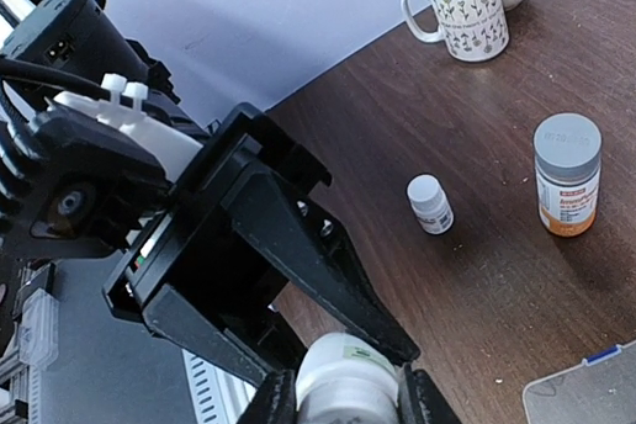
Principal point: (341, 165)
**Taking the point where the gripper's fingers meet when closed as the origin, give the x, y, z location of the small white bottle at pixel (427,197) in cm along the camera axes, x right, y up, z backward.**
(7.3, 2.6, -26.8)

